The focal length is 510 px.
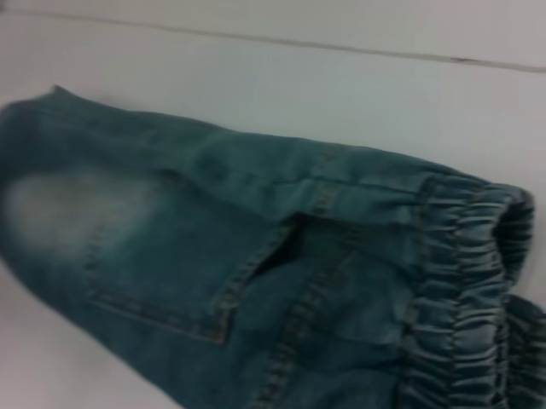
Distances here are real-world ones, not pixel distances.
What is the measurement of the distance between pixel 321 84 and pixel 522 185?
0.181 m

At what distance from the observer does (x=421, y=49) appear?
0.402 metres

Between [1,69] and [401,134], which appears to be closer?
[401,134]

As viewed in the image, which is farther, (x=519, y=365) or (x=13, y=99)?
(x=13, y=99)

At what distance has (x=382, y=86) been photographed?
39.8 centimetres

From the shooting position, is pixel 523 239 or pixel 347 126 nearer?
pixel 523 239

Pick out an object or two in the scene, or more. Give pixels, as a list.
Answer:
- waistband (464, 289)

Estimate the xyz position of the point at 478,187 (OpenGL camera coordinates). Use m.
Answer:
(0.109, 0.010, -0.285)

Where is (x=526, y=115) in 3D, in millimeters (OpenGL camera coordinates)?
(160, 58, -336)

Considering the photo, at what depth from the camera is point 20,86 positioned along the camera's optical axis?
25.10 inches

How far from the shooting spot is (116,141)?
0.421m

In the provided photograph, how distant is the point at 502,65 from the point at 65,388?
380 mm

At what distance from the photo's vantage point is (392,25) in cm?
42.8

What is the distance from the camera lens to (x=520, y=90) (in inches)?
13.66

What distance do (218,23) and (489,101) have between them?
29.6 cm

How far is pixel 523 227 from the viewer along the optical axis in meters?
0.284

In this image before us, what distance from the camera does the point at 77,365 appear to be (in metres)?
0.372

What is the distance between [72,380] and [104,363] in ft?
0.085
